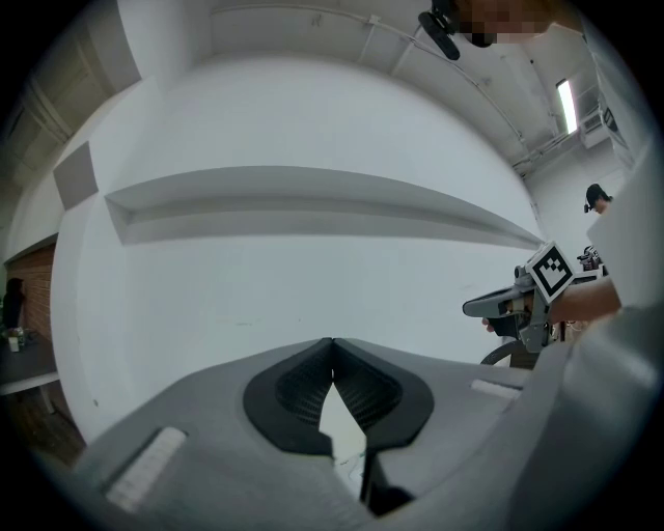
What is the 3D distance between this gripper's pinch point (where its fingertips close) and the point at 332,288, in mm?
427

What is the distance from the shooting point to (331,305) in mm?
522

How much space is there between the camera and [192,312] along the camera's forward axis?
1.328ft

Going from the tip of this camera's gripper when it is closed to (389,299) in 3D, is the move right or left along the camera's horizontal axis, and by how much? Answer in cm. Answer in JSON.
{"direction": "right", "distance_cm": 21.8}

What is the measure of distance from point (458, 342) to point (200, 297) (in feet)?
3.786

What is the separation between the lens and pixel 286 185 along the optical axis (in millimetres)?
493

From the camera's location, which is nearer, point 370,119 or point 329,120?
point 329,120

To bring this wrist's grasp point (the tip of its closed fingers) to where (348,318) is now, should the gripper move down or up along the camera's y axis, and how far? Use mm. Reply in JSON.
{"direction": "down", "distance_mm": 140}

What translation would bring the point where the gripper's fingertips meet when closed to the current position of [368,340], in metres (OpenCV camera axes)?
(0.127, 0.227, 0.416)

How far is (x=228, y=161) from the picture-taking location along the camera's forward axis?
1.198 feet

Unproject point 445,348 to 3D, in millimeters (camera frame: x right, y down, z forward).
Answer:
(554, 417, 607)

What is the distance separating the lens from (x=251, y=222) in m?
0.514

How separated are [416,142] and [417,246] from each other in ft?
1.768

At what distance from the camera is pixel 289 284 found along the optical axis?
1.657ft

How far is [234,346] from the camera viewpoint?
41.9cm

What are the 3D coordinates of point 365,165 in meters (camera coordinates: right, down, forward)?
(0.117, -0.337, 0.480)

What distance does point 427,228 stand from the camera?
2.363 feet

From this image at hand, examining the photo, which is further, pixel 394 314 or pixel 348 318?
pixel 394 314

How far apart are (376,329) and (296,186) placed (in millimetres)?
590

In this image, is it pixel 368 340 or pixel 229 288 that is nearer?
pixel 229 288

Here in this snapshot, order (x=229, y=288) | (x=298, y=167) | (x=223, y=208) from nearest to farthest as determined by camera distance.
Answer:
1. (x=298, y=167)
2. (x=229, y=288)
3. (x=223, y=208)

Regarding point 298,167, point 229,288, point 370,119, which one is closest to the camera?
point 298,167

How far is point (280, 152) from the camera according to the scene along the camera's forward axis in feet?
1.346

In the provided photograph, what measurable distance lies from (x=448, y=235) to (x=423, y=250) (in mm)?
254

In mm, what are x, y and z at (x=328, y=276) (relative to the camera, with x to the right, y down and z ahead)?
(-11, 45, 542)

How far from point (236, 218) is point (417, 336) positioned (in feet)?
2.807

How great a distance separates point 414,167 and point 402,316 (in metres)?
0.623
